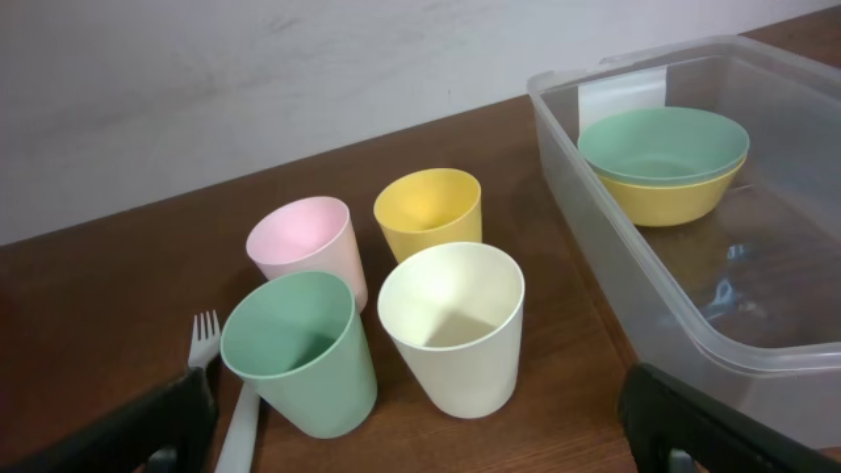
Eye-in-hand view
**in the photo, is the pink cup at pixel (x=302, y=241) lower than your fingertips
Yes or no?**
No

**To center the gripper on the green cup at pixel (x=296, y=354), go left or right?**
left

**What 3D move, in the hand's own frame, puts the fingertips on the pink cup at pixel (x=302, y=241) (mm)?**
96 to the left / 80 down / 234 forward

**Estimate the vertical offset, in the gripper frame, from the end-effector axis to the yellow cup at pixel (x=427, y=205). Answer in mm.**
53 down

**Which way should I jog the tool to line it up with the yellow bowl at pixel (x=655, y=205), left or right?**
right

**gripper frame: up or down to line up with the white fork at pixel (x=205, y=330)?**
down

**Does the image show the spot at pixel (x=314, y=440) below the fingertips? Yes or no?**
Yes

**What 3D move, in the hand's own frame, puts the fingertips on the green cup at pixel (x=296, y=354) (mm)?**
86 to the left / 127 down / 155 forward

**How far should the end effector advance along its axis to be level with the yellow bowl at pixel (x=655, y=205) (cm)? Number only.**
23.6

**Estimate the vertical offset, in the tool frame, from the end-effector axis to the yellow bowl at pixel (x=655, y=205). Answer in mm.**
50 down

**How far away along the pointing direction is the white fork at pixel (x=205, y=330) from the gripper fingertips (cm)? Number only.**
22.2

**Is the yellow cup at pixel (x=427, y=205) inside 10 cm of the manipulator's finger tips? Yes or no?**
No

